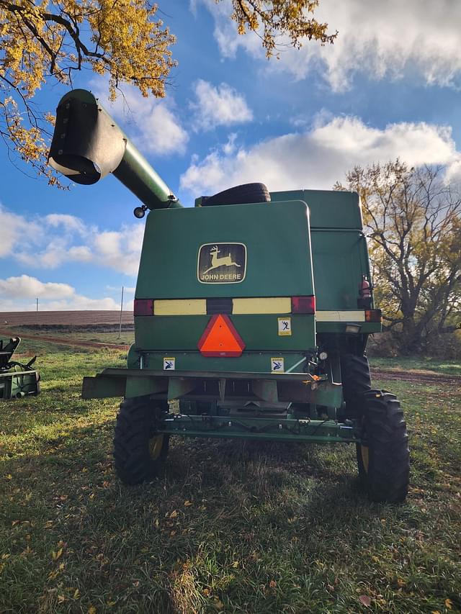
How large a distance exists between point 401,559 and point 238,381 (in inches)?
75.7

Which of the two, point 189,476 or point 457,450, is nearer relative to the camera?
point 189,476

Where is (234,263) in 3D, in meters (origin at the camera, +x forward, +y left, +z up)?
(3.64, -0.04, 0.45)

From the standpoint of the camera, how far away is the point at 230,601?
7.27ft

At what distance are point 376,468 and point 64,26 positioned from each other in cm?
1014

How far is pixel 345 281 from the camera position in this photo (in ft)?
16.3

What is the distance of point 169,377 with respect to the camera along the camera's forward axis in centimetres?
325

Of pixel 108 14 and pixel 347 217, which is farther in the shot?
pixel 108 14

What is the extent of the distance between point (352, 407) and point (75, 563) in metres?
3.33

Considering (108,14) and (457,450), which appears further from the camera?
(108,14)

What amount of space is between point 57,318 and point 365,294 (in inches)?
1736

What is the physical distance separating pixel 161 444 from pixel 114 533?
4.24 feet

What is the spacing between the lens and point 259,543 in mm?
2756

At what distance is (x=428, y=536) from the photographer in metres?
2.88

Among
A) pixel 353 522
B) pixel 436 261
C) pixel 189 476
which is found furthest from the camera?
pixel 436 261

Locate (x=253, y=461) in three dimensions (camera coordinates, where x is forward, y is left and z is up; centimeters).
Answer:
(430, -29, -188)

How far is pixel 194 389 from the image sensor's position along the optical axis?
3.80 m

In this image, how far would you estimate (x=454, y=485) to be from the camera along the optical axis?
3871mm

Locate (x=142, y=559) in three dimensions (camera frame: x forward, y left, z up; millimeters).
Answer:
(2580, 645, -1849)

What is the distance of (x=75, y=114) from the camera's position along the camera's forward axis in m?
3.24

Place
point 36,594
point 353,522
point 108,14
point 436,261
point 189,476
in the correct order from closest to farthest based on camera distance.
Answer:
point 36,594
point 353,522
point 189,476
point 108,14
point 436,261

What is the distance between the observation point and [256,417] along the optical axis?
3.47 meters

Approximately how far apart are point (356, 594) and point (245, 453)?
7.93 feet
